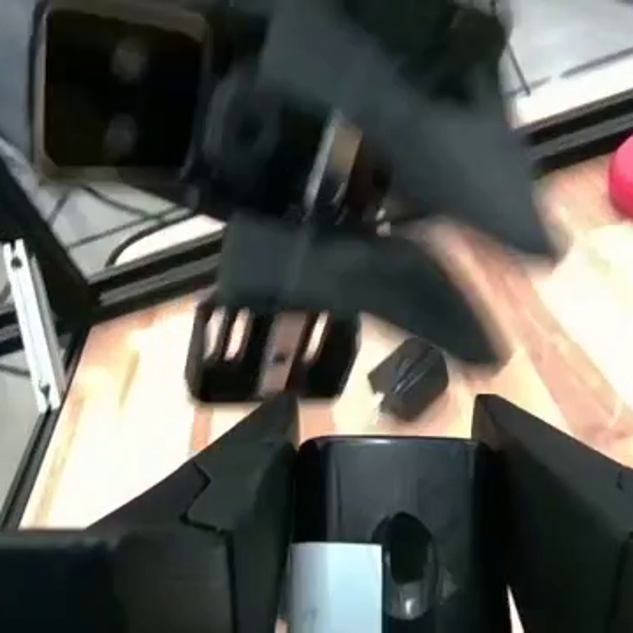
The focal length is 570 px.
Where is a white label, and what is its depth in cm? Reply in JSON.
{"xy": [336, 568], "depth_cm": 8.2}
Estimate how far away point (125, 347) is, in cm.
52.5
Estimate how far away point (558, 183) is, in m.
0.51
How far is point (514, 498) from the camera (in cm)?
8.6
